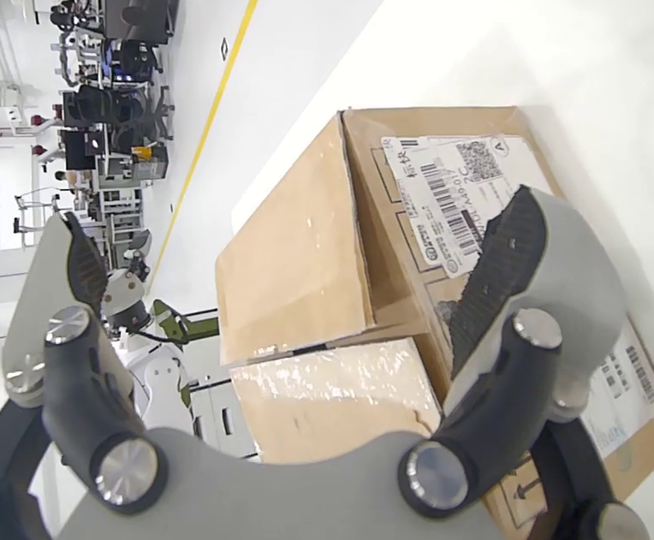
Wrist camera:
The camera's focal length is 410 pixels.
<question>Which is further into the scene, the spot at (230, 59) or the box at (304, 288)?</question>
<answer>It's the spot at (230, 59).</answer>
<question>distance from camera to the spot at (139, 127)?</question>
<answer>3.97 m from the camera.</answer>
<question>depth of the spot at (376, 220)</question>
<answer>Roughly 0.21 m.</answer>
<question>How far is the box at (304, 288) from the spot at (139, 127)?</question>
<answer>Around 4.44 m.</answer>
<question>Tell me the distance from the viewpoint to the spot at (82, 167).</question>
<answer>Close to 4.12 m.</answer>
<question>Looking at this photo, what's the depth of the spot at (293, 175)?</question>
<answer>Depth: 0.28 m.</answer>
<question>From where the camera is, is the spot at (23, 233) the more distant one compared to the spot at (55, 294)? (Y/N)</question>
<answer>Y.</answer>
